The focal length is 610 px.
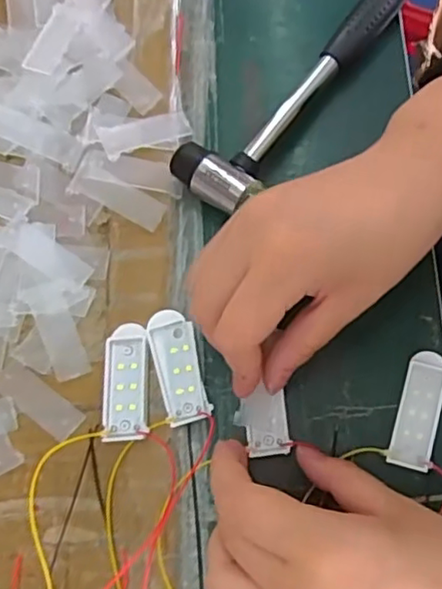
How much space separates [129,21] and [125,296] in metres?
0.169

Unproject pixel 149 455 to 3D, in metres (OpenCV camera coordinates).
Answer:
(-0.031, 0.078, 0.300)

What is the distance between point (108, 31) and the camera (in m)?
0.364

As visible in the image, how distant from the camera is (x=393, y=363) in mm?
296

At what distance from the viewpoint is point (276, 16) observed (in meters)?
0.373

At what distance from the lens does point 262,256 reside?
237 millimetres

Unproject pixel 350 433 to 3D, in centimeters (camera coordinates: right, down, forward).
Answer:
(6.5, 6.9, 28.8)

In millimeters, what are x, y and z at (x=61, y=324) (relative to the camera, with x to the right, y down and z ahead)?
(-75, 16, 322)

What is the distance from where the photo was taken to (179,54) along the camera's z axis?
1.210 feet

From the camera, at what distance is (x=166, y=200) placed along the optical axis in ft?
1.112

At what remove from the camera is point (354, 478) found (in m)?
0.258

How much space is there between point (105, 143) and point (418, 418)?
0.713ft

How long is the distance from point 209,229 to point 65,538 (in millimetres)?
168

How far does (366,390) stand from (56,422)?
0.151 meters

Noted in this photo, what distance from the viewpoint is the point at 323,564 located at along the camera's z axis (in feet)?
0.686

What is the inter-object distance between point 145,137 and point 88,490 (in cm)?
18.5

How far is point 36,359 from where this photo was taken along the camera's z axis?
0.322 meters
